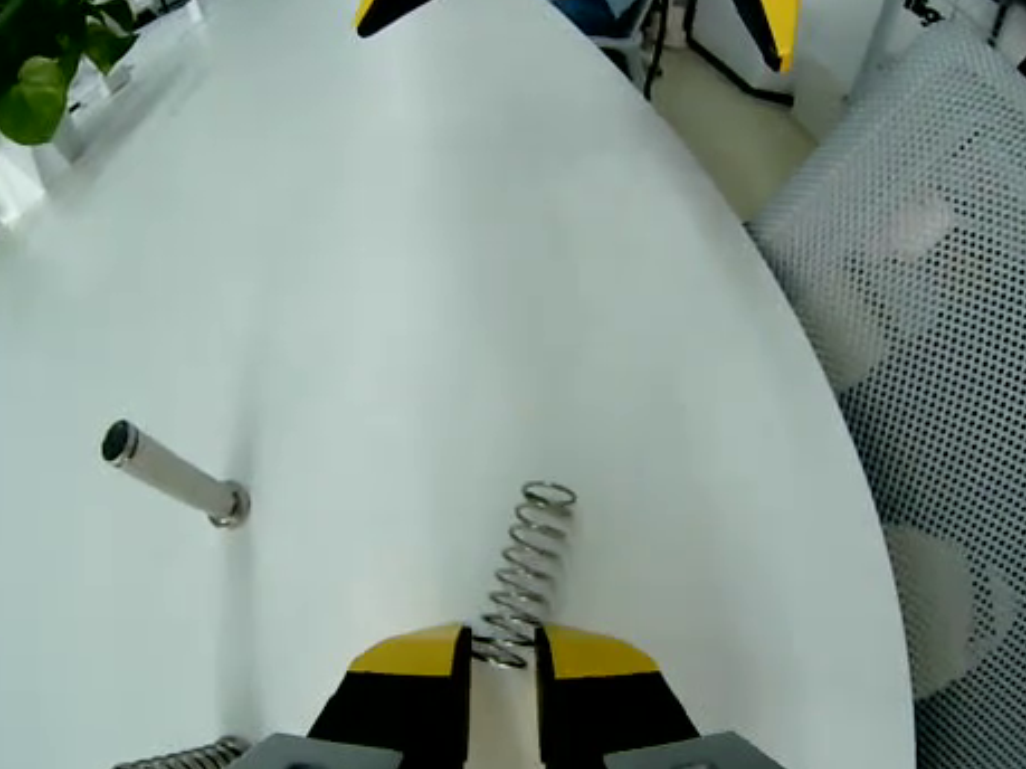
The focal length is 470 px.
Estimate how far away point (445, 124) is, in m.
0.228
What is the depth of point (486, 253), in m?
0.181
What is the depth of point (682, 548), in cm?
13.1
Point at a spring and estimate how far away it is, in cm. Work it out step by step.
Pixel: (524, 595)
Endpoints: (501, 565), (556, 584)
Size in pixels = sqrt((556 - 501)^2 + (584 - 565)^2) = 58 px
Real size ≈ 1.7 cm
Distance from the camera = focal length * real size / size in pixels = 470 * 1.7 / 58 = 13.8 cm
